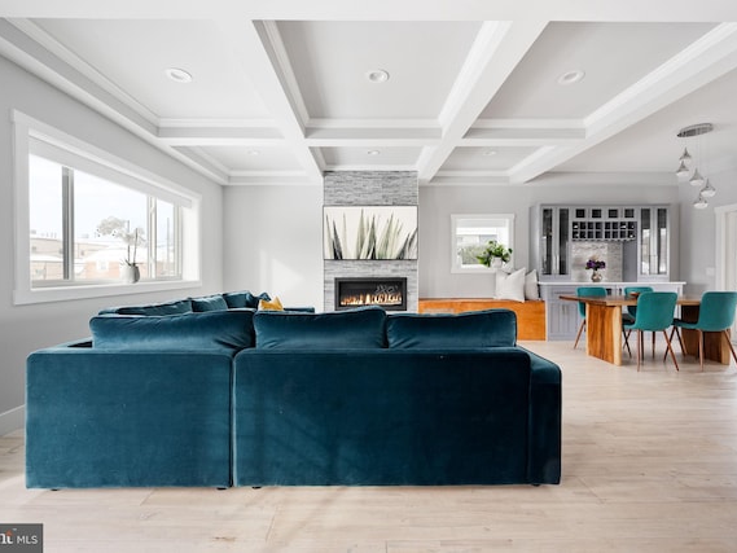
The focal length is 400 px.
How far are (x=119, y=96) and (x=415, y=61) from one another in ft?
8.59

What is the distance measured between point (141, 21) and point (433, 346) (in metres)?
2.71

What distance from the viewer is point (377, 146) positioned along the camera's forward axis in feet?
16.2

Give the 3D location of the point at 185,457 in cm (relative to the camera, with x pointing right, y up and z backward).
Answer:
(-86, -85, -188)

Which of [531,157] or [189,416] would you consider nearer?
[189,416]

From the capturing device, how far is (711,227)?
19.9 feet

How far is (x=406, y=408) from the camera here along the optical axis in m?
1.88

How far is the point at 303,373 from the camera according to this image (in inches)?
73.8

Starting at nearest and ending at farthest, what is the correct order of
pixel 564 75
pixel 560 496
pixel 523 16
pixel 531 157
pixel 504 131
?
1. pixel 560 496
2. pixel 523 16
3. pixel 564 75
4. pixel 504 131
5. pixel 531 157

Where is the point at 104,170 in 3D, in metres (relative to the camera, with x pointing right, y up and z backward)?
(-2.49, 1.00, -3.77)

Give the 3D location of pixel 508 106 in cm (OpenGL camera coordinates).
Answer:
(136, 165, -390)

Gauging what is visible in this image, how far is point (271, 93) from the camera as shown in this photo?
3.17 meters

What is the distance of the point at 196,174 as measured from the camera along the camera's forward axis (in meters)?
5.71

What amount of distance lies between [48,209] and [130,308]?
5.31 ft

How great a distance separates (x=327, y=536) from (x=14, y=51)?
3.38 metres

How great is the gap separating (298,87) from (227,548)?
3.32 m

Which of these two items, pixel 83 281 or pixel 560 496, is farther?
pixel 83 281

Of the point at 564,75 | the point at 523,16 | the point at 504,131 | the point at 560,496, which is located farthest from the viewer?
the point at 504,131

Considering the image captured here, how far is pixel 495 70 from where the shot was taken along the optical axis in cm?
284

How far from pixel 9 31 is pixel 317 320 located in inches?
104

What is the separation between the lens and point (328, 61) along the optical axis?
3.07m

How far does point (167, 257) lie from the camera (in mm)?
5512

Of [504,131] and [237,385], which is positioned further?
[504,131]
